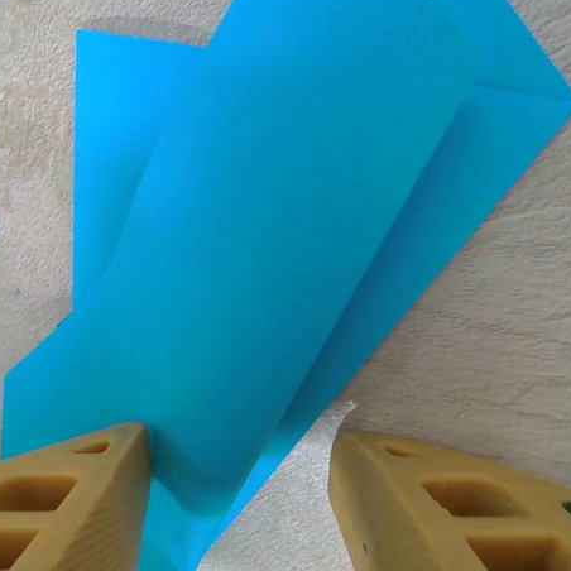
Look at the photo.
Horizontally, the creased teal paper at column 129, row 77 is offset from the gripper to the left.
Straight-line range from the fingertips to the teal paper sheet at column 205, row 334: 0.03m.
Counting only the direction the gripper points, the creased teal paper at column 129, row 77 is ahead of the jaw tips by 0.02m.
